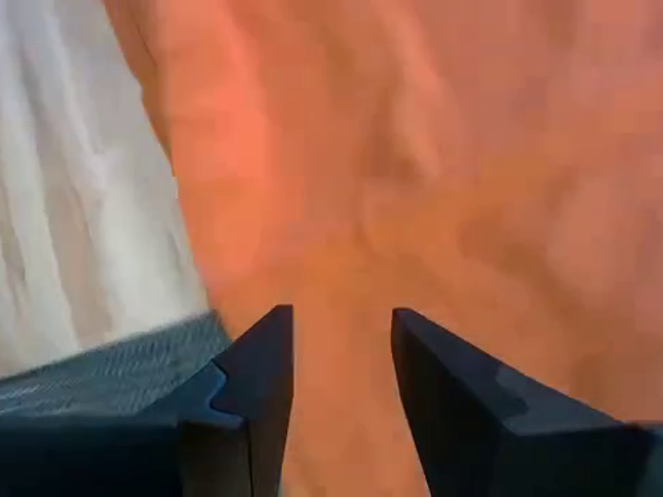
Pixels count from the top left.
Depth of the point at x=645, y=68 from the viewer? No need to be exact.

0.15 meters

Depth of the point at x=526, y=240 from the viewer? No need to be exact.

0.16 meters

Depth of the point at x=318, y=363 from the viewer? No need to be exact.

0.18 meters

